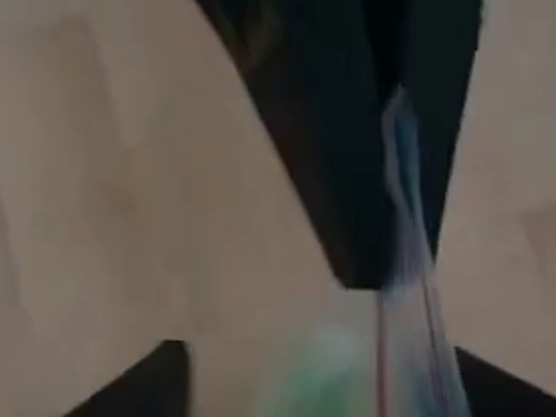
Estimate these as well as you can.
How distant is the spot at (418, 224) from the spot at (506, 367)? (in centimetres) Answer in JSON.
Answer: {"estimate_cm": 15.6}
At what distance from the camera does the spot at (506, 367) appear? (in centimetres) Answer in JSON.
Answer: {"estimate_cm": 22.2}
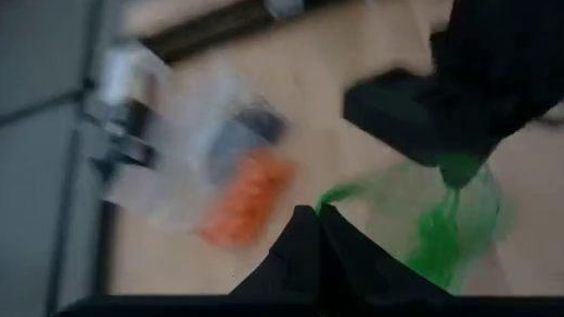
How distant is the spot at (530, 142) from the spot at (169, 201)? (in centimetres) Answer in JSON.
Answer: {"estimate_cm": 41.1}
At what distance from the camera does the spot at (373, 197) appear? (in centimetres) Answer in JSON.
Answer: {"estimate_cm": 39.5}
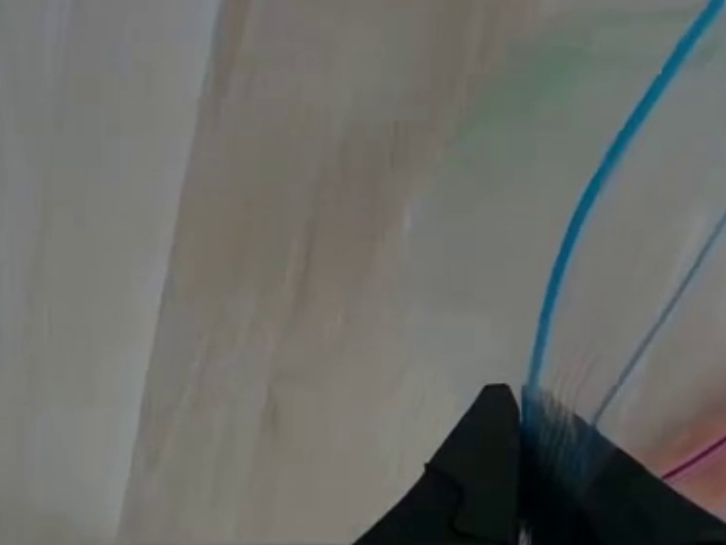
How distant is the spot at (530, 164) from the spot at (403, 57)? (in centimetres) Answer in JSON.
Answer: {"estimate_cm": 5.9}
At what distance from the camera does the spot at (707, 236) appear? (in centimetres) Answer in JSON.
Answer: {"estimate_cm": 23.4}
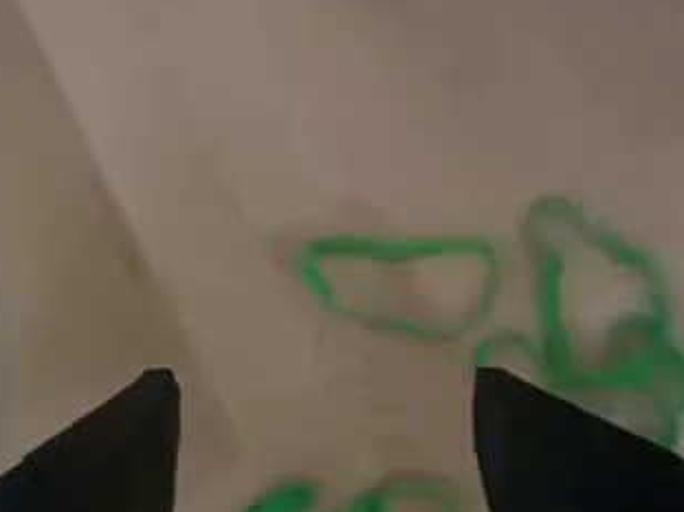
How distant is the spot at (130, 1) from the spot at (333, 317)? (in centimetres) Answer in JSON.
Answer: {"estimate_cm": 15.7}
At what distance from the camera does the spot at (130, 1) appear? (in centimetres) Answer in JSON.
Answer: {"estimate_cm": 29.2}
